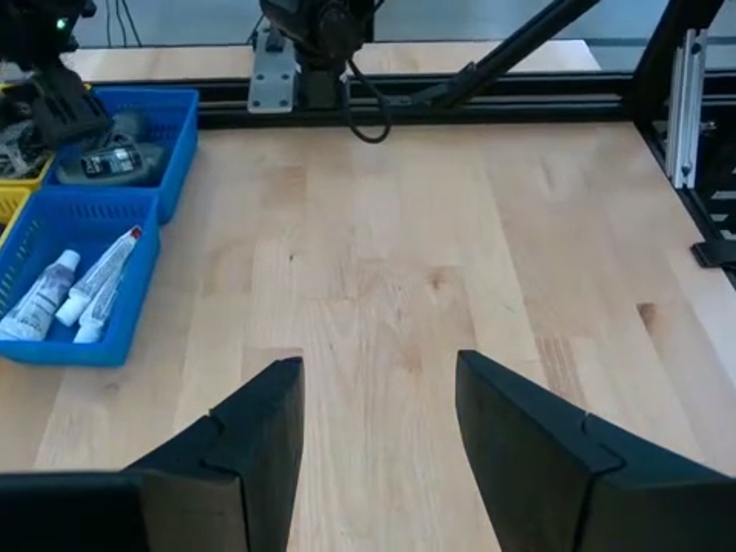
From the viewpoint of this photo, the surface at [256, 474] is 65mm away.
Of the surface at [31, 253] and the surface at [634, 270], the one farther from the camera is the surface at [634, 270].
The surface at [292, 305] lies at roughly 418mm from the camera.
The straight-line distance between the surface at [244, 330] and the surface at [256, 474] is 348mm.
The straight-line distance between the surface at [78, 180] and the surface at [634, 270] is 500mm.
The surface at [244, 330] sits 401mm from the camera.
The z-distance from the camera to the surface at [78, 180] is 419mm.
